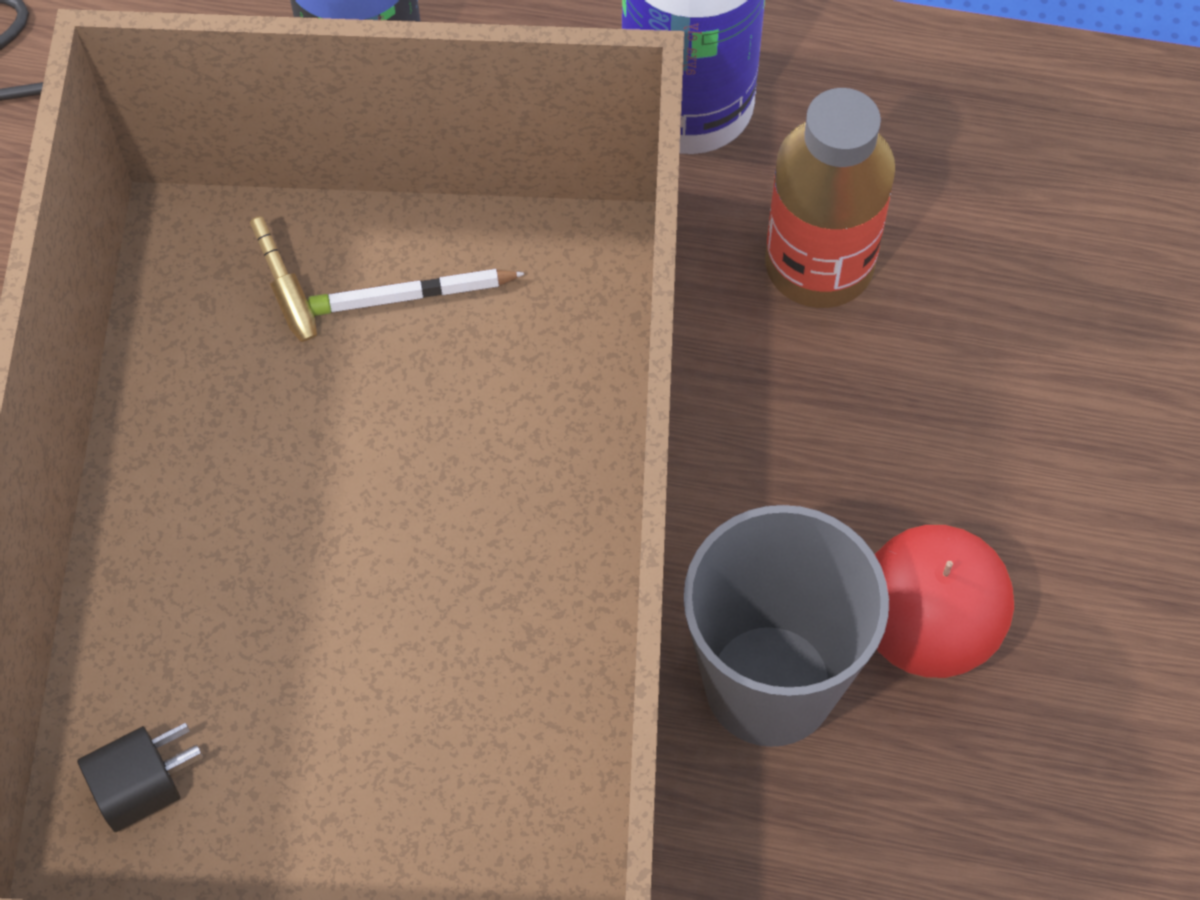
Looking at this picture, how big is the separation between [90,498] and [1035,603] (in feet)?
1.33

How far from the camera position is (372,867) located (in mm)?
849

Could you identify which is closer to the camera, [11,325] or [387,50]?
[11,325]

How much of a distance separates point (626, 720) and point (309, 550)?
15.4 centimetres

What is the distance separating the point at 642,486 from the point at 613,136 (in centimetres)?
15.5

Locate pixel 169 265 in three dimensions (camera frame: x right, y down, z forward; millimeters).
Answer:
(-195, -84, 971)

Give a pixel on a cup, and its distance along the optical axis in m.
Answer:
[782,619], 0.884 m

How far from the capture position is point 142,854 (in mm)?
851

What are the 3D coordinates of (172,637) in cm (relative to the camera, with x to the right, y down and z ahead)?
(-17.8, 7.8, 89.2)

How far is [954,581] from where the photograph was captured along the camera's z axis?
84.2cm

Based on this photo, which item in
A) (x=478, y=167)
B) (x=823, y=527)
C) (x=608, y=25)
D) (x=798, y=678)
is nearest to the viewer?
(x=823, y=527)

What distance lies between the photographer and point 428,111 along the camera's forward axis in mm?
928

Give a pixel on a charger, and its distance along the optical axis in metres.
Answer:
(135, 775), 0.838 metres

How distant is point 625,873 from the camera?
847 mm

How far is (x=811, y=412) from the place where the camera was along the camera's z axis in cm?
94.0

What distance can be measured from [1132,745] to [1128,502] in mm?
109

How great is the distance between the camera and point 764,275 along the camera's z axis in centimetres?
97.0

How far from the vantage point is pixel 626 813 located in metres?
0.86

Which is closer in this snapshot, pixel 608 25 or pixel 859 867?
pixel 859 867
